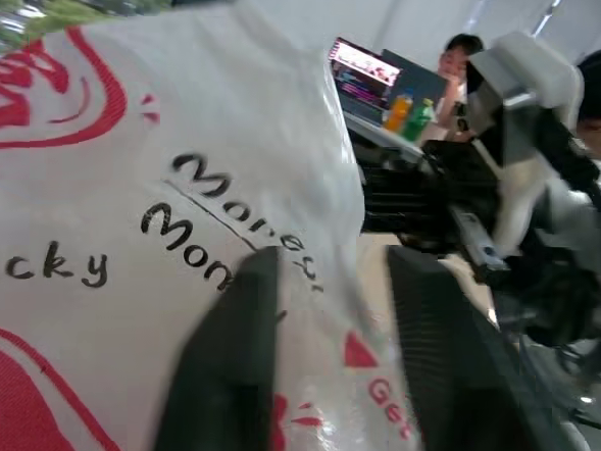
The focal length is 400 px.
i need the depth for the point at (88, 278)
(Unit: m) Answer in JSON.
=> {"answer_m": 0.099}
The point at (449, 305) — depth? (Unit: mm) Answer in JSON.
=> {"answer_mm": 74}
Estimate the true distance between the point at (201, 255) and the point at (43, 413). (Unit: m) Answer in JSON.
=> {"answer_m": 0.052}
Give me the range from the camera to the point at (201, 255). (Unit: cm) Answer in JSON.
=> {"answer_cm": 11.0}
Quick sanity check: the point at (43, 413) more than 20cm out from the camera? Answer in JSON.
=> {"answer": false}
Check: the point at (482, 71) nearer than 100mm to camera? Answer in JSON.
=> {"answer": false}
